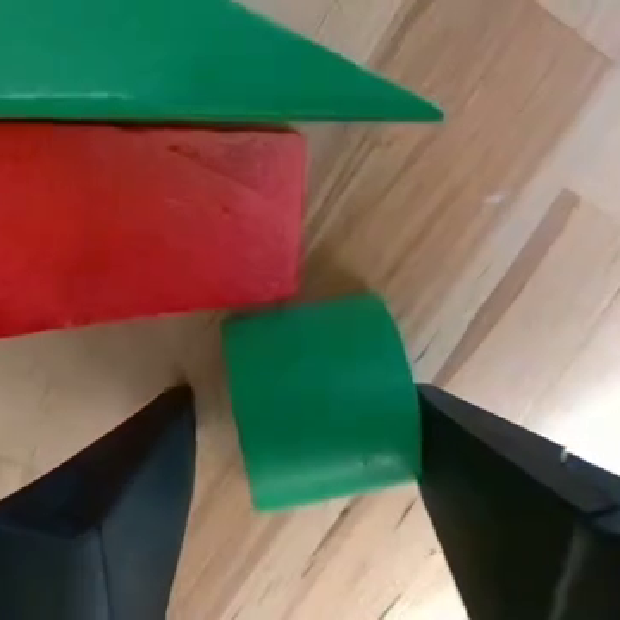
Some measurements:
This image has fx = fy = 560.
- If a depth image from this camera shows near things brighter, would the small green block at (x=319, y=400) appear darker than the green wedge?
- Yes.
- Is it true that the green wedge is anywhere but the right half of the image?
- Yes.
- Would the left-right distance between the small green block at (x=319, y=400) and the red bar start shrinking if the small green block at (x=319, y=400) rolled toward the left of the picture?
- Yes.
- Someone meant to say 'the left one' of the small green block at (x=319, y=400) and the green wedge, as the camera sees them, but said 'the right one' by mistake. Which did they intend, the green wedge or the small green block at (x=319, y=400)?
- The green wedge.
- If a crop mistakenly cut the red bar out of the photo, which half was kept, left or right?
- Right.
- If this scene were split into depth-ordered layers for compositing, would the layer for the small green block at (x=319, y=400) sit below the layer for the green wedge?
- Yes.
